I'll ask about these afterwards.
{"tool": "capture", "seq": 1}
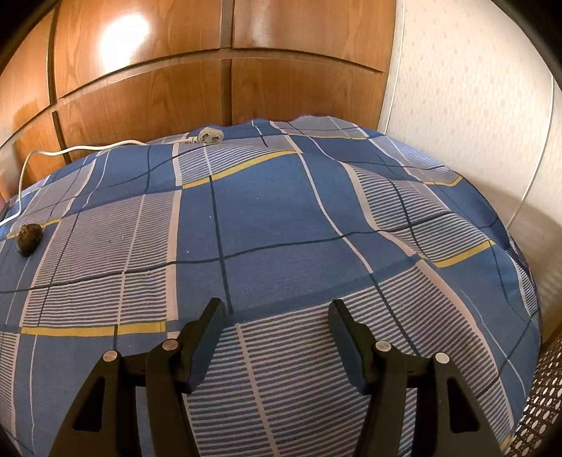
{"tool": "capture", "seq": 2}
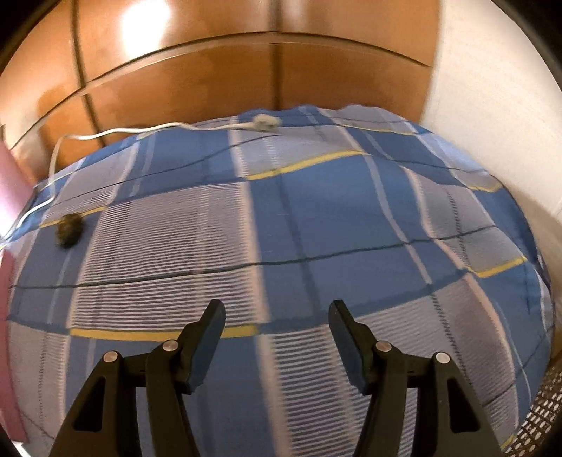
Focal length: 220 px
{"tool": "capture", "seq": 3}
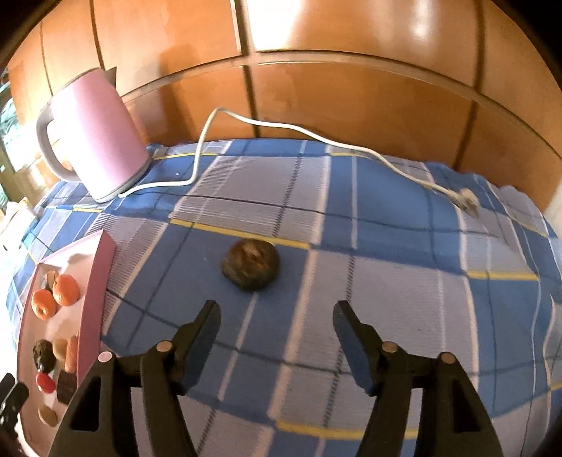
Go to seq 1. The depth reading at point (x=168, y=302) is 11.9 cm.
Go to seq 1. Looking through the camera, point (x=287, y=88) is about 35.9 cm away.
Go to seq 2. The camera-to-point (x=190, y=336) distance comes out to 7.8 cm.
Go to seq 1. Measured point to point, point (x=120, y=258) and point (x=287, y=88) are 42.6 cm apart.
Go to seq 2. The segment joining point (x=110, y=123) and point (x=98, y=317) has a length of 40.9 cm.
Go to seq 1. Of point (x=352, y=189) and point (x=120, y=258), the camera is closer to point (x=120, y=258).
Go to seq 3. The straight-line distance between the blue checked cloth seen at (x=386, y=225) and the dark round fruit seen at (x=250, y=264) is 15.2 cm.
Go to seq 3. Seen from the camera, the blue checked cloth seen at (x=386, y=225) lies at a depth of 21.3 cm.
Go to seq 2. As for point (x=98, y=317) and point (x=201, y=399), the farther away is point (x=98, y=317).
